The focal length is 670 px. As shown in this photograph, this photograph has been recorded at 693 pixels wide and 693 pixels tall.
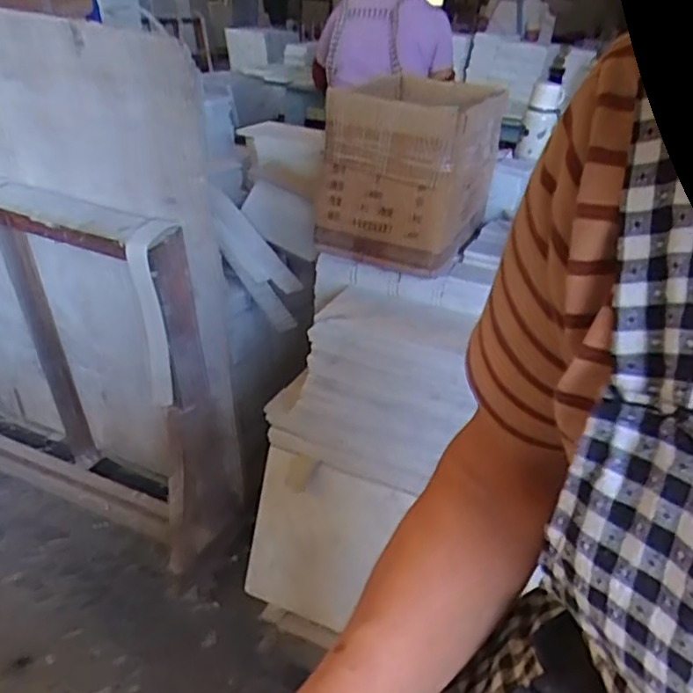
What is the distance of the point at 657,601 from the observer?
0.730 ft

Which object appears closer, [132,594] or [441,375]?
[441,375]

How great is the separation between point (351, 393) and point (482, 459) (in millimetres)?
689

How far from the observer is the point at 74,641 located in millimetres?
1346

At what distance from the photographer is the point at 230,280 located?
1.319 meters

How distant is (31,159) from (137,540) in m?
0.855

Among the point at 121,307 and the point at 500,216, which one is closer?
the point at 121,307

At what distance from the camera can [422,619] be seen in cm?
36.3

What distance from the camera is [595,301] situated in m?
0.266

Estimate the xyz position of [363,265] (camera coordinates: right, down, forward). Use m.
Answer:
(0.030, -0.143, 1.173)

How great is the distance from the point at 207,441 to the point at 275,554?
0.258 m

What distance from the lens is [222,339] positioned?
1245 mm

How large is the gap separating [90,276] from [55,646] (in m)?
0.750

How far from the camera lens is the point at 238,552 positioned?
5.202 ft

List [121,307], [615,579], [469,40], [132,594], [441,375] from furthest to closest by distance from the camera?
1. [469,40]
2. [132,594]
3. [121,307]
4. [441,375]
5. [615,579]

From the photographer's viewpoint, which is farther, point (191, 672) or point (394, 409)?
point (191, 672)

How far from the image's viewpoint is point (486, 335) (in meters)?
0.374

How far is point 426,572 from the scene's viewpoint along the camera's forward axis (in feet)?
1.236

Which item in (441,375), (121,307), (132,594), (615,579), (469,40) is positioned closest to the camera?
(615,579)

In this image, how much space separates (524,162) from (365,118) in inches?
22.58

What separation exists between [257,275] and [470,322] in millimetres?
461

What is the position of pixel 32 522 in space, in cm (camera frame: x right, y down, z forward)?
(-76.1, 42.8, 162.5)

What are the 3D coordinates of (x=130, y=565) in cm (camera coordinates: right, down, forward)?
(-48.9, 49.5, 151.5)
